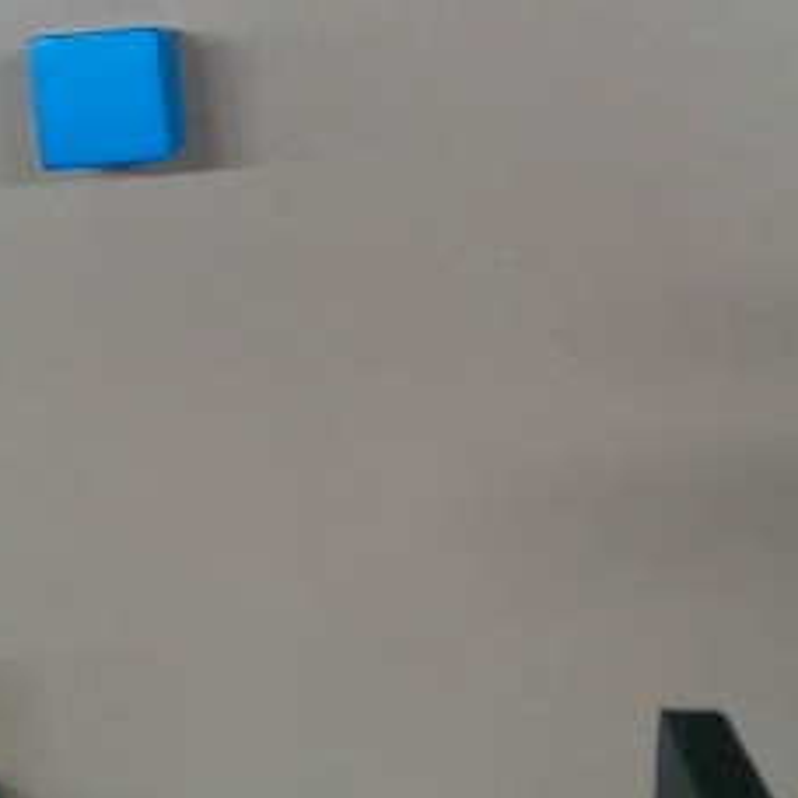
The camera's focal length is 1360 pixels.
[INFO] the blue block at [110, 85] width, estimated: 5.3 cm.
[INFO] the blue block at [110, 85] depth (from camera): 50.0 cm.
